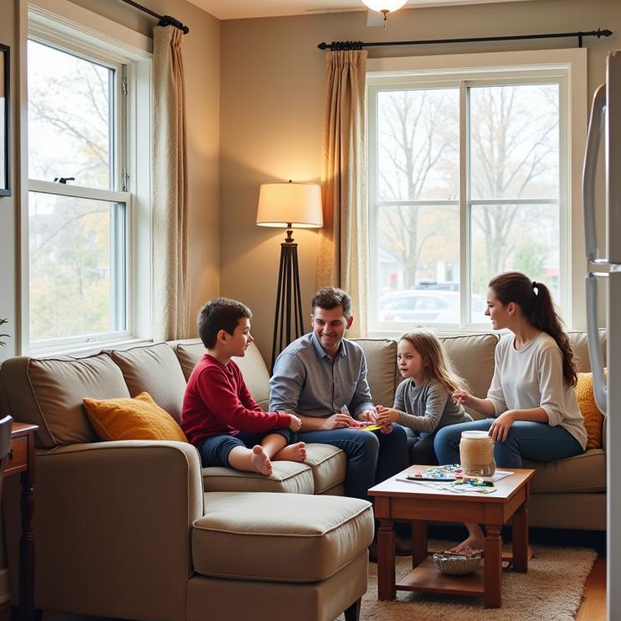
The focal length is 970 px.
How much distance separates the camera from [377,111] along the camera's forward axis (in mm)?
5695

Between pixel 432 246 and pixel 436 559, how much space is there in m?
2.32

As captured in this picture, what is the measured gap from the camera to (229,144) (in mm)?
5830

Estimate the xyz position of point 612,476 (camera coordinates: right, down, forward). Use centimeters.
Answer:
(77, 42, 244)

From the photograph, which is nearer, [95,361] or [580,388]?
[95,361]

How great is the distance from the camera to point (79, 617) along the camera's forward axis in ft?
11.7

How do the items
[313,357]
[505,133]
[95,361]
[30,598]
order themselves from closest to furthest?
[30,598], [95,361], [313,357], [505,133]

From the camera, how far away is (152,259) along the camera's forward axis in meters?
4.99

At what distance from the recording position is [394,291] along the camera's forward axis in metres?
5.67

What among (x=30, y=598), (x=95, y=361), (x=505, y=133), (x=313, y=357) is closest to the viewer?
(x=30, y=598)

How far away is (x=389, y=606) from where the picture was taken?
3.56 meters

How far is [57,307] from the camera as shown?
173 inches

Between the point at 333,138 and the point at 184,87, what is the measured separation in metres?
0.88

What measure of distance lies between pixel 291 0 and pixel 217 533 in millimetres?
3378

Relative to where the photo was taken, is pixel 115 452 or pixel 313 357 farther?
pixel 313 357

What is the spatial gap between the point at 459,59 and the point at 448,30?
0.18m

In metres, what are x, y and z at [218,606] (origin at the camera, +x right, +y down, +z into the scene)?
(-0.29, 0.92, 3.02)

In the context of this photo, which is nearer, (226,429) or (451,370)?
(226,429)

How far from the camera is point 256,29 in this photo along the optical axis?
18.9ft

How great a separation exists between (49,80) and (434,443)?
7.75 ft

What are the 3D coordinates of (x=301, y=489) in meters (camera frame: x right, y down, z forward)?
(-0.04, 0.69, 3.75)

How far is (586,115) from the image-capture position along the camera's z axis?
529cm

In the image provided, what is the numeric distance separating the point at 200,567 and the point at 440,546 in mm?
1702
